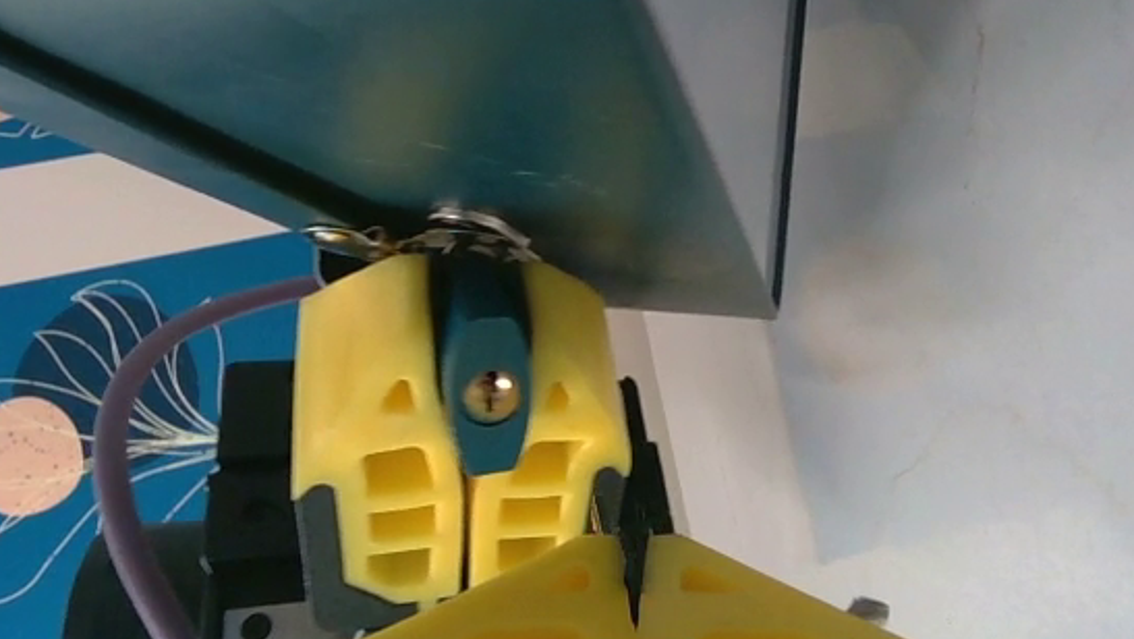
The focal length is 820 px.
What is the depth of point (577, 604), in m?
0.075
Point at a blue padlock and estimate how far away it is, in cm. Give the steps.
Position in the image: (488, 345)
Endpoints: (478, 259), (492, 472)
Size in pixels = √((492 − 478)² + (472 − 259)²) = 213 px
True size ≈ 3.1 cm
Depth = focal length × true size ÷ size in pixels = 820 × 3.1 ÷ 213 = 11.9 cm
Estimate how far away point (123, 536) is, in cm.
19.4
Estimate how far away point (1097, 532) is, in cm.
15.3
